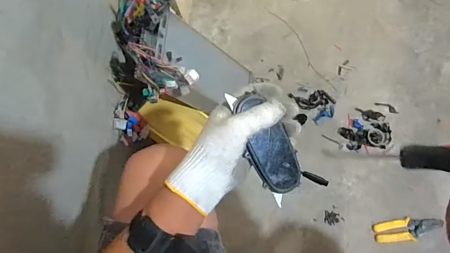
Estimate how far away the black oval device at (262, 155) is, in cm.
43.0
